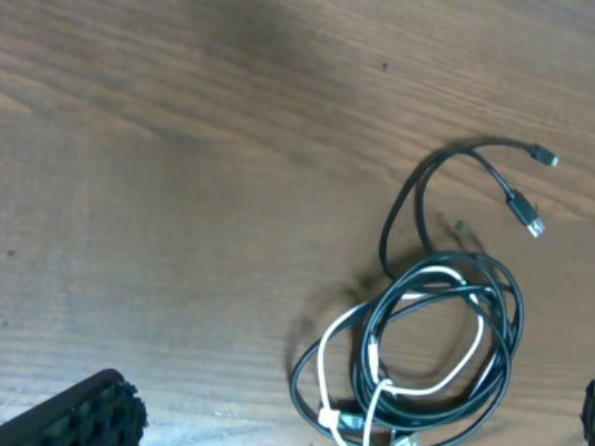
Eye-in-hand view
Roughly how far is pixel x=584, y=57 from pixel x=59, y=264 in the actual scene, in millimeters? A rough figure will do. 484 mm
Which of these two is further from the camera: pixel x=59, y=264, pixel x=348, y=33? Pixel x=348, y=33
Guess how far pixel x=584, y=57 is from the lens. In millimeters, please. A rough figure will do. 461 mm
